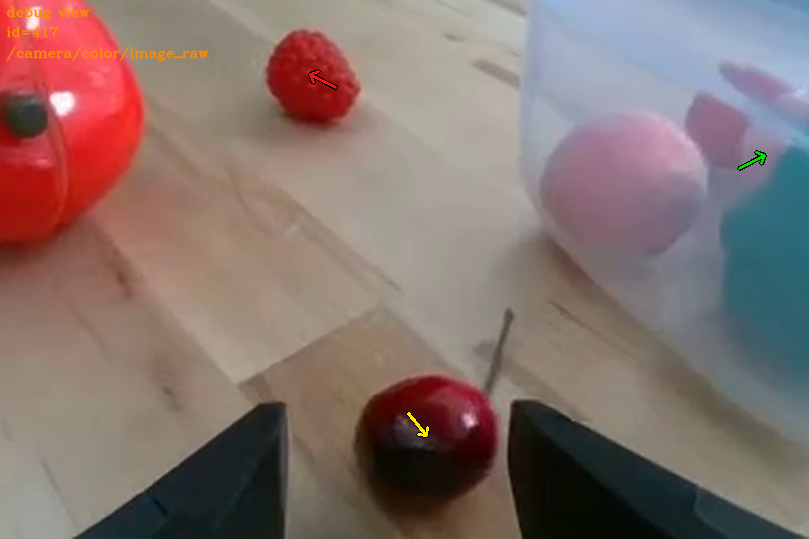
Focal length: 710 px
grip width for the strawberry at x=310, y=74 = 23 millimeters
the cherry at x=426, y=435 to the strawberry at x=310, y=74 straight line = 123 millimeters
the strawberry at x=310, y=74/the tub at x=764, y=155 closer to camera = The tub
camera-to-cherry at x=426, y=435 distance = 110 millimeters
